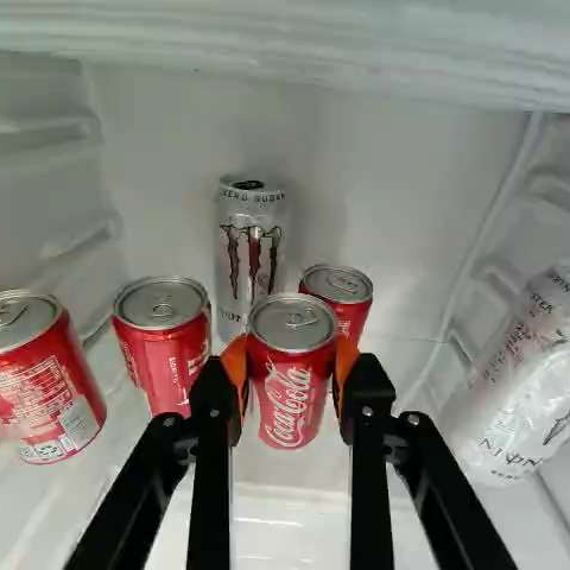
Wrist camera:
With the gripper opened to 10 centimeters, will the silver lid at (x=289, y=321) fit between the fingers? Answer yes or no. Yes.
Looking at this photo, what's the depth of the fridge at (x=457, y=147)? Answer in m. The camera is 0.245 meters from the fridge at (x=457, y=147).
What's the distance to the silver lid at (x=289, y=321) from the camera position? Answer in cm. Maybe 15.3 centimeters.
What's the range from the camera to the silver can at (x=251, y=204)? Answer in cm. 20.7 centimeters, roughly.
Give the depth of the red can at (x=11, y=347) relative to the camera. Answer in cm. About 13.5 centimeters.
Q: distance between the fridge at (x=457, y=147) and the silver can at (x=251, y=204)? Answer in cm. ~18.9 centimeters
